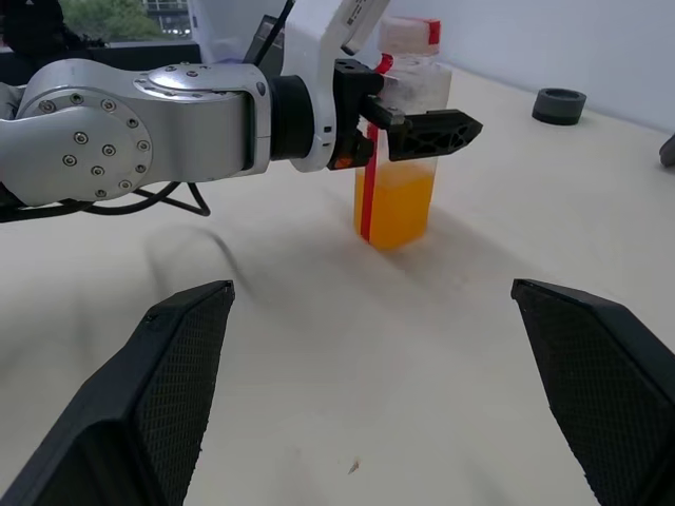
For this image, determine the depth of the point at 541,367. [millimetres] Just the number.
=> 91
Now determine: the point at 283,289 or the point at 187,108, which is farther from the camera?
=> point at 283,289
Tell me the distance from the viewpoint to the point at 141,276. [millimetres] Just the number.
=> 312
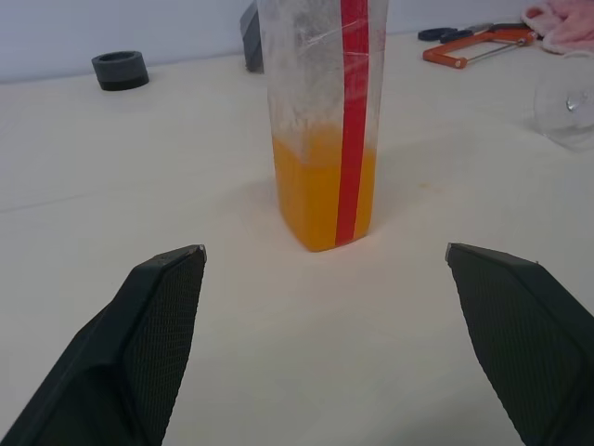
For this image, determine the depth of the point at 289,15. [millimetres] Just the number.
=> 144
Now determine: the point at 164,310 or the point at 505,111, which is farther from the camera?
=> point at 505,111
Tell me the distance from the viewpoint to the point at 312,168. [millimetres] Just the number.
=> 177
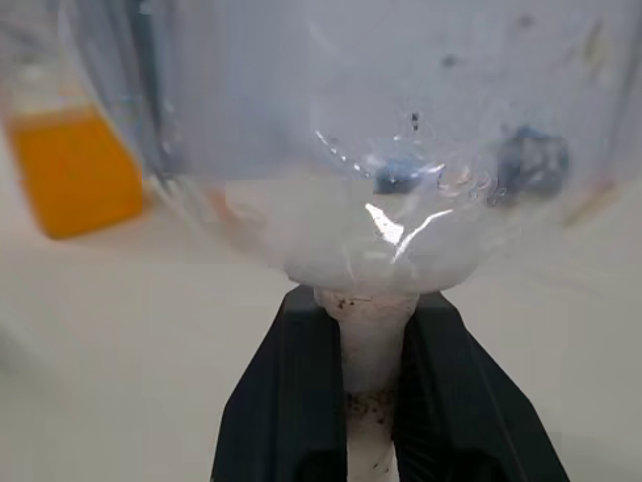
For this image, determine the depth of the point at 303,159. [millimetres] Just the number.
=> 69
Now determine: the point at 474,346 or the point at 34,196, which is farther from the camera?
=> point at 34,196
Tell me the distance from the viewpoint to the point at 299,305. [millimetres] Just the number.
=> 75
